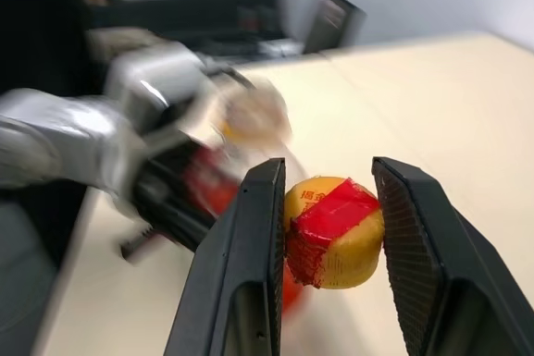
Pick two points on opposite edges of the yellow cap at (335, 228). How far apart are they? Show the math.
Physical span ≈ 2.8 cm
Edge pixels: (335, 177), (335, 288)
Span in pixels = 288 − 177 = 111 px
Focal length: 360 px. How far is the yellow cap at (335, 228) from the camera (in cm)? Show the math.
Depth = focal length × physical span ÷ span in pixels = 360 × 2.8 ÷ 111 = 9.1 cm
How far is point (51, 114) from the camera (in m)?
0.246
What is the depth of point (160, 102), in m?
0.180
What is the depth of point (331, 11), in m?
0.918
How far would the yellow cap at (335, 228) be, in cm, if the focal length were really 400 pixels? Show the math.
Depth = focal length × physical span ÷ span in pixels = 400 × 2.8 ÷ 111 = 10.1 cm
